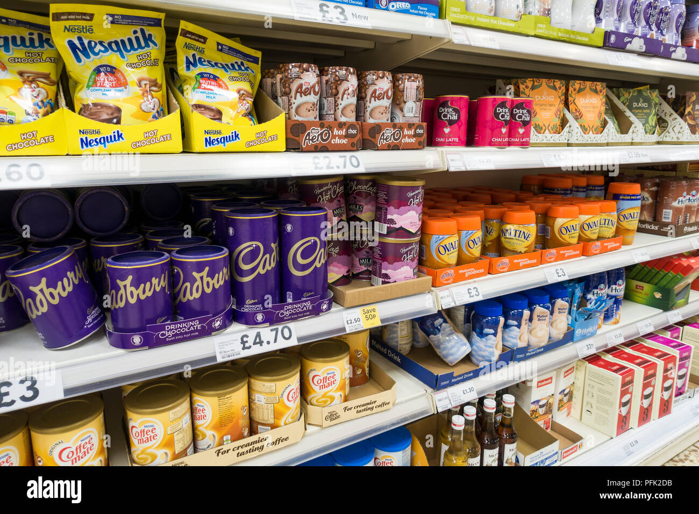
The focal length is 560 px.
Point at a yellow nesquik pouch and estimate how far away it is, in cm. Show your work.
Pixel: (217, 75)
Endpoints: (181, 21), (251, 125)
Size in the image = sqrt((251 - 181)**2 + (125 - 21)**2) = 125 px
Physical size ~ 19.5 cm
Depth = focal length * physical size / size in the image = 560 * 19.5 / 125 = 87.4 cm
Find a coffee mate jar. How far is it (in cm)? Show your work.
Pixel: (159, 422)
Endpoints: (156, 465), (161, 379)
Size in the image = sqrt((161 - 156)**2 + (465 - 379)**2) = 86 px
Physical size ~ 12.8 cm
Depth = focal length * physical size / size in the image = 560 * 12.8 / 86 = 83.3 cm
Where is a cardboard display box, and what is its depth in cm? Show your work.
Pixel: (378, 292)
Endpoints: (333, 297), (431, 284)
Size in the image = sqrt((431 - 333)**2 + (297 - 284)**2) = 99 px
Physical size ~ 17.7 cm
Depth = focal length * physical size / size in the image = 560 * 17.7 / 99 = 100.1 cm
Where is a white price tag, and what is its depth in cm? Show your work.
Pixel: (254, 342)
Endpoints: (216, 350), (295, 333)
Size in the image = sqrt((295 - 216)**2 + (350 - 333)**2) = 81 px
Physical size ~ 12.6 cm
Depth = focal length * physical size / size in the image = 560 * 12.6 / 81 = 87.1 cm
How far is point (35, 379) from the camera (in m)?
0.736
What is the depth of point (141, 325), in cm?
79.0
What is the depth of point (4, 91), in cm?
76.1
